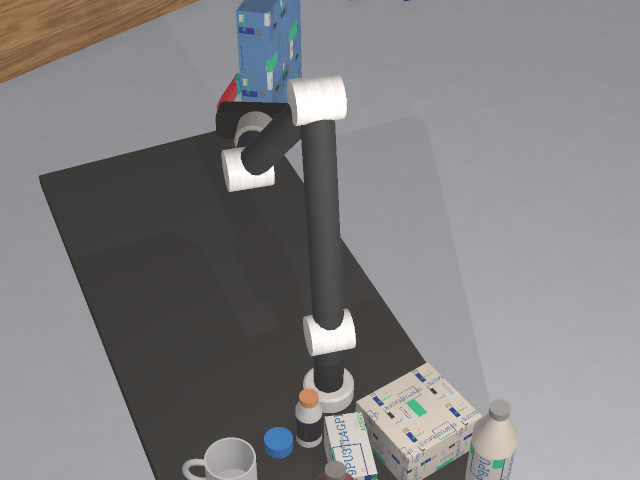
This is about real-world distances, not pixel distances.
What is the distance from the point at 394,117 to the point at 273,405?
1885 mm

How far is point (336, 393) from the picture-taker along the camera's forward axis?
175.2 cm

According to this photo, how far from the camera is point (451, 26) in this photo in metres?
3.932

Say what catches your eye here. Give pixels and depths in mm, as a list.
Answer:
- box [418, 423]: 1653 mm
- cylinder [278, 442]: 1694 mm

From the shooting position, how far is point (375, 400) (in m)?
1.686

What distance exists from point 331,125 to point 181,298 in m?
0.611

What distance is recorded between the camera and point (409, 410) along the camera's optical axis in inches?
65.81

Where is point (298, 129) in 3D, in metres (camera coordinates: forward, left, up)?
(1.505, 0.031, 0.157)

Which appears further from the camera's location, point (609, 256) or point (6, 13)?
point (6, 13)

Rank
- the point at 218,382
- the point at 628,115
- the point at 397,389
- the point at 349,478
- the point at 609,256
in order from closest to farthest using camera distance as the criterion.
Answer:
the point at 349,478
the point at 397,389
the point at 218,382
the point at 609,256
the point at 628,115

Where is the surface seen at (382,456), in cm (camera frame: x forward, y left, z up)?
(168.2, -9.9, -34.5)

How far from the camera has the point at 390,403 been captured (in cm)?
168.2

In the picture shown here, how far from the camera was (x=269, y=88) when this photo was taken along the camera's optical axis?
6.020ft

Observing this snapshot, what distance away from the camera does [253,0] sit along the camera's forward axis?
179.0 cm

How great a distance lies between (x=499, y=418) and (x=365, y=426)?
0.236 meters

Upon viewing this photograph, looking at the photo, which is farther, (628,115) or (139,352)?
(628,115)

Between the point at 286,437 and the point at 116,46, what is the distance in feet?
8.043

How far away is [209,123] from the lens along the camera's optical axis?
11.404 ft
